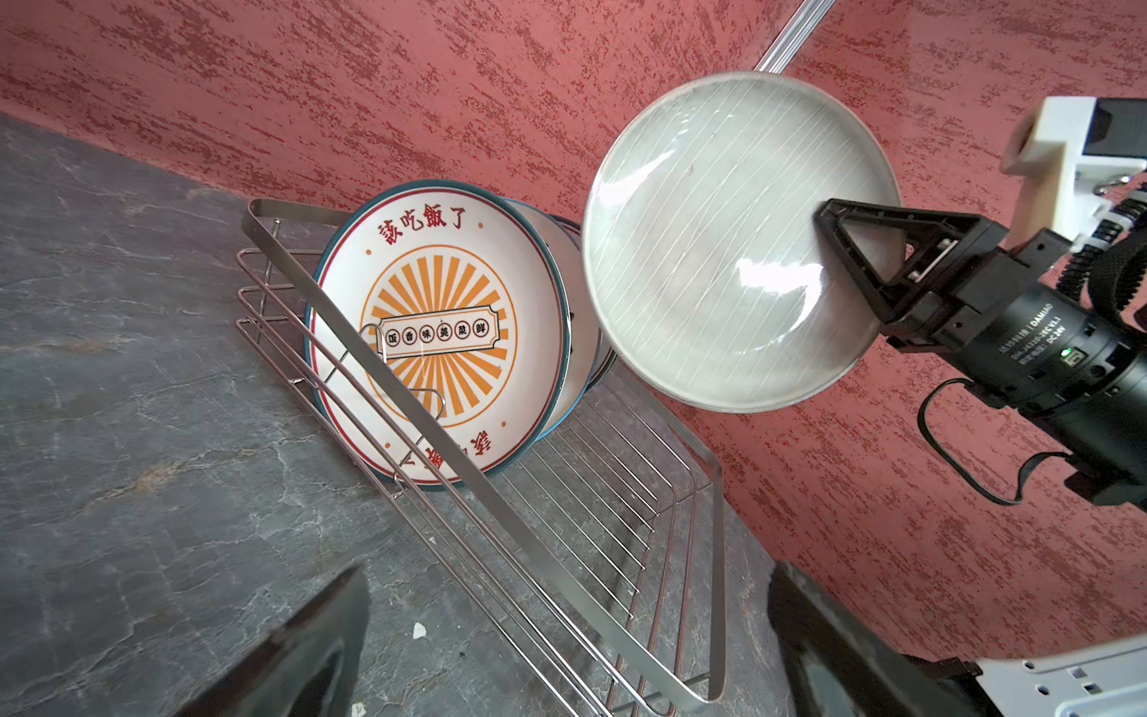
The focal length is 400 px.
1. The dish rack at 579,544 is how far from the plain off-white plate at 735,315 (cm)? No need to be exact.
25
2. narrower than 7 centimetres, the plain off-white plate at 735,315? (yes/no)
no
